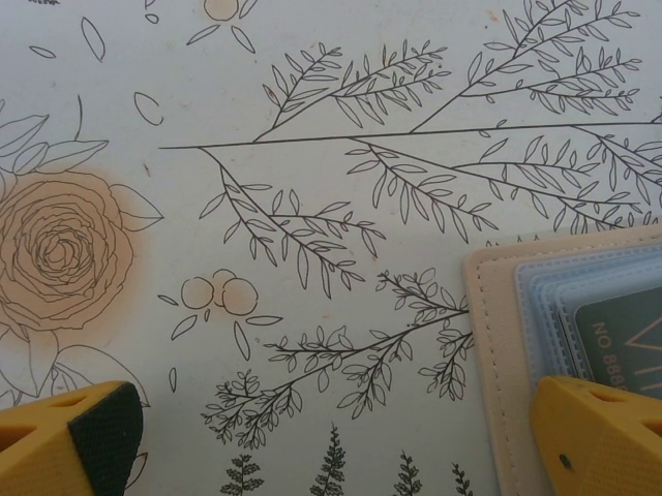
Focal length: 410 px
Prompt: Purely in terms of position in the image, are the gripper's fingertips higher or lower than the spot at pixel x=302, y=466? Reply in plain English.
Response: The gripper's fingertips are higher in the image.

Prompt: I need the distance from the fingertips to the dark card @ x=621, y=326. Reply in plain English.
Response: About 6.8 centimetres.

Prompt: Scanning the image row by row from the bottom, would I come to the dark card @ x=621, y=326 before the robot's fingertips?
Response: No.

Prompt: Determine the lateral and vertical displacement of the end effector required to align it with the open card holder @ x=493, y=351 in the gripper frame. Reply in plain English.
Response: 3.9 centimetres to the right and 0.6 centimetres up should do it.

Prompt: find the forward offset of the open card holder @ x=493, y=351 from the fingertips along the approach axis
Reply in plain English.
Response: That'd be 1.0 centimetres.

